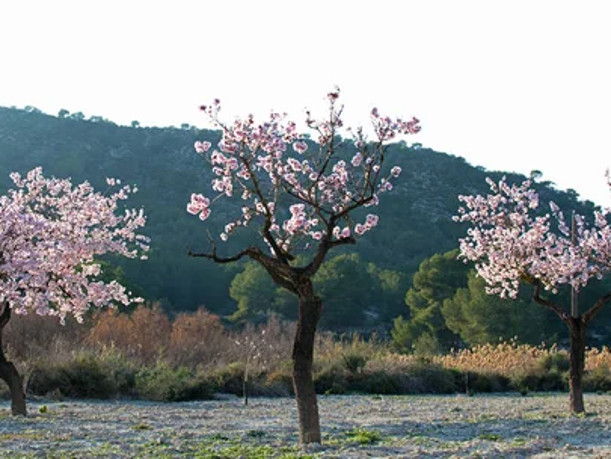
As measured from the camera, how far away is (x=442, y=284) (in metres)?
37.9

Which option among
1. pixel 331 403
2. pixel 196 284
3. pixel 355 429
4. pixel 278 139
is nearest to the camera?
pixel 278 139

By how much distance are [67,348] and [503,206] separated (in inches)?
388

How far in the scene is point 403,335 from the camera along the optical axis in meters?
36.4

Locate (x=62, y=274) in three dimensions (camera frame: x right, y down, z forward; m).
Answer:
(-3.16, 0.58, 11.84)

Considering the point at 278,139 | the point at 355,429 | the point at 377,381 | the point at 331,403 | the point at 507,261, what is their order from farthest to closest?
the point at 377,381 → the point at 331,403 → the point at 507,261 → the point at 355,429 → the point at 278,139

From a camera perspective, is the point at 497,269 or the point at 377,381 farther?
the point at 377,381

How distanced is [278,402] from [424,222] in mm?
41404

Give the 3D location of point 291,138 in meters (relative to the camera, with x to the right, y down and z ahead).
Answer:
(-0.13, -0.88, 8.83)

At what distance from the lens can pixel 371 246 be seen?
53.0 m

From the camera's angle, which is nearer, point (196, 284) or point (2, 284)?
point (2, 284)

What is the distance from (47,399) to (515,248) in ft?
26.5

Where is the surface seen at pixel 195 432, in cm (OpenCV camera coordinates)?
(-123, 226, 1020)

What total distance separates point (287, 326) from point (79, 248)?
15528 millimetres

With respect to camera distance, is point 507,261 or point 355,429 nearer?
point 355,429

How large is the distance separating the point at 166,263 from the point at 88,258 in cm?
3266

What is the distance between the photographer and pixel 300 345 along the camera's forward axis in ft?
27.7

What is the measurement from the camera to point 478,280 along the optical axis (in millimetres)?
33816

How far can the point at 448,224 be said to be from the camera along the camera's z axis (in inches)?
2238

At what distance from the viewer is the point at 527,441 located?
865 centimetres

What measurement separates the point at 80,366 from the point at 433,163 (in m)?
54.0

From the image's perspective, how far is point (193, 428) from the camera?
10896 mm

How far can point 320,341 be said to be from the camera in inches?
921
